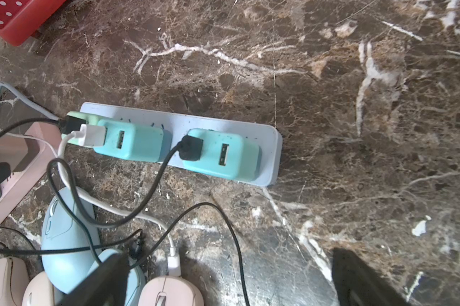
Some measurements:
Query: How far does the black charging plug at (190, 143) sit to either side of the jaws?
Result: 24 mm to the left
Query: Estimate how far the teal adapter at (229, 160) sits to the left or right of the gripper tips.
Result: 2 mm to the left
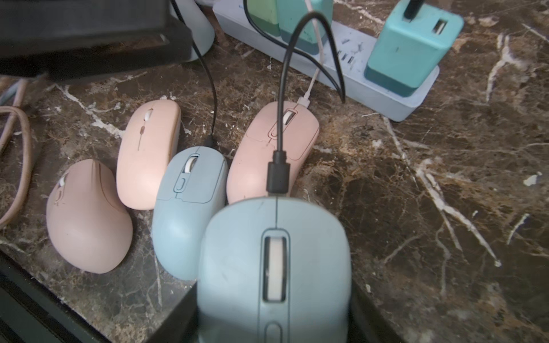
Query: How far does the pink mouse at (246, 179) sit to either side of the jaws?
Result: 22 mm to the left
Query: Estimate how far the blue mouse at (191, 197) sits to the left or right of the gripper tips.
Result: 67 mm to the left
